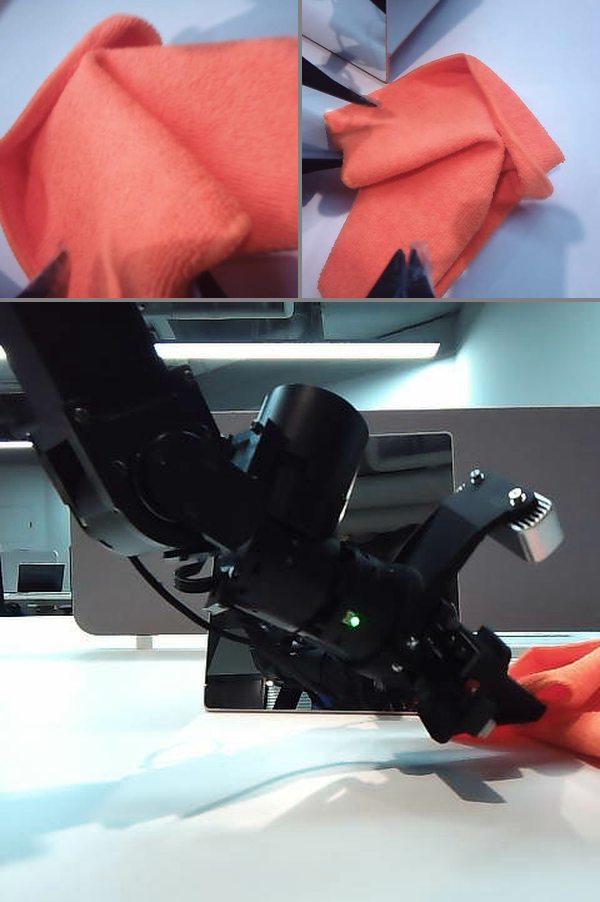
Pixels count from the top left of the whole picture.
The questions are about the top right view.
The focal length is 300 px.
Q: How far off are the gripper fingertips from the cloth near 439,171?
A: about 12.2cm
